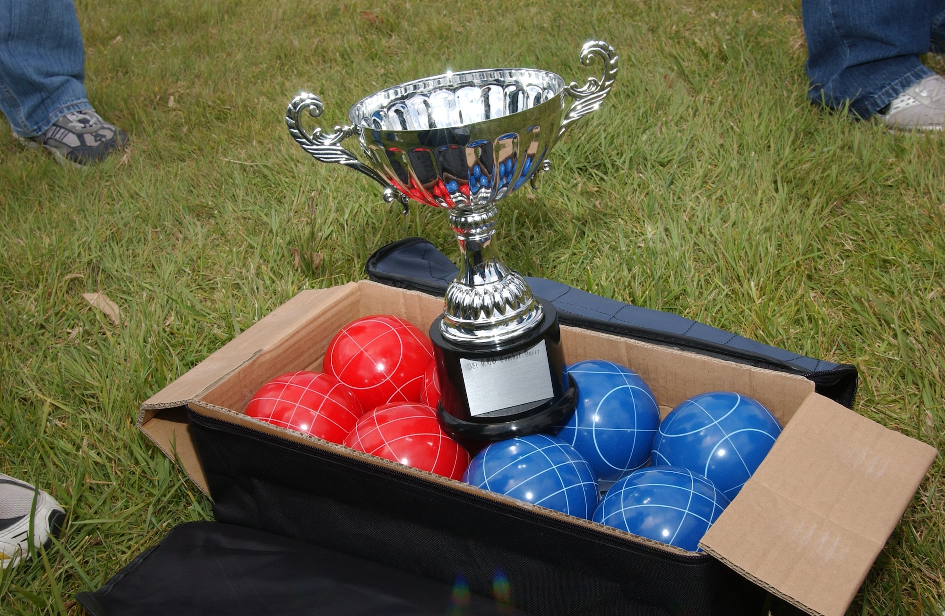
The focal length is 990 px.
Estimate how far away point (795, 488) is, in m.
0.720
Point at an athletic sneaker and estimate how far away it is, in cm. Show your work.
Position in the image: (79, 138)
Opposite edges: (20, 140), (126, 136)
Apparent size = sqrt((126 - 20)^2 + (140 - 136)^2) = 106 px
Real size: about 18.3 cm
Depth = focal length * real size / apparent size = 990 * 18.3 / 106 = 170.9 cm
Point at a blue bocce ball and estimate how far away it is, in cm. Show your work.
Position in the image: (662, 506)
Opposite edges: (600, 503), (726, 506)
Apparent size = sqrt((726 - 600)^2 + (506 - 503)^2) = 126 px
Real size: about 9.9 cm
Depth = focal length * real size / apparent size = 990 * 9.9 / 126 = 77.8 cm
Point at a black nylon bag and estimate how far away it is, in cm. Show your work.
Position in the image: (614, 316)
Opposite edges: (372, 256), (856, 381)
Apparent size = sqrt((856 - 372)^2 + (381 - 256)^2) = 500 px
Real size: about 51.6 cm
Depth = focal length * real size / apparent size = 990 * 51.6 / 500 = 102.2 cm
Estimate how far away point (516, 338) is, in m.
0.843
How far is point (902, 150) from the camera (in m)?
1.333
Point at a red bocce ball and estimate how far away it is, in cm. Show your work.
Position in the image: (409, 439)
Opposite edges: (358, 421), (468, 460)
Apparent size = sqrt((468 - 358)^2 + (460 - 421)^2) = 117 px
Real size: about 10.4 cm
Depth = focal length * real size / apparent size = 990 * 10.4 / 117 = 88.0 cm
